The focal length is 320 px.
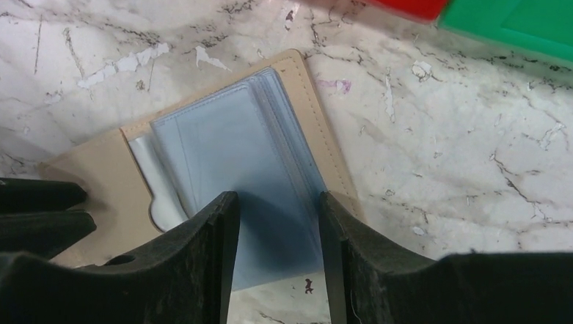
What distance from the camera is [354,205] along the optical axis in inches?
6.09

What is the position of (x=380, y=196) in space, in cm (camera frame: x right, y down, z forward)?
(4.5, 1.7, 15.1)

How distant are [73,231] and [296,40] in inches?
5.40

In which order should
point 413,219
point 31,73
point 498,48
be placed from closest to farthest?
point 498,48, point 413,219, point 31,73

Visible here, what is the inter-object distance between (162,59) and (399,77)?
0.114 metres

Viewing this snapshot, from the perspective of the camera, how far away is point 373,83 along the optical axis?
0.456 ft

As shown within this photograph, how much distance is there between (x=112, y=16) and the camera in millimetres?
158

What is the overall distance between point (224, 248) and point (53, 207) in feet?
0.375

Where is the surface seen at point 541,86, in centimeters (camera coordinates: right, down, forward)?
(10.2, -3.0, 12.5)

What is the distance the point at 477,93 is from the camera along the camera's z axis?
131 mm

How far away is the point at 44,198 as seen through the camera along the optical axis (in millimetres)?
158

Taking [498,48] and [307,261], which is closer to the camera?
[498,48]

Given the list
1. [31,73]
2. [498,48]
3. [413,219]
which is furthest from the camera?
[31,73]

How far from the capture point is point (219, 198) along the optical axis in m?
0.134

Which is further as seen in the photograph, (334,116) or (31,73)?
(31,73)

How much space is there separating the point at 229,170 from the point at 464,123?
10.8cm

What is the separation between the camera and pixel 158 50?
15.7cm

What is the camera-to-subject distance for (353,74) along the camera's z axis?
5.51 inches

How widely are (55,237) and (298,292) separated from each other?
122 mm

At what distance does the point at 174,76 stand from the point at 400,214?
0.426ft

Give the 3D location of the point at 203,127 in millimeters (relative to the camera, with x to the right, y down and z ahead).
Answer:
(-40, -17, 153)

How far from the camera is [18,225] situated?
13.3 cm

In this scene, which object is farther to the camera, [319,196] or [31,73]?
[31,73]
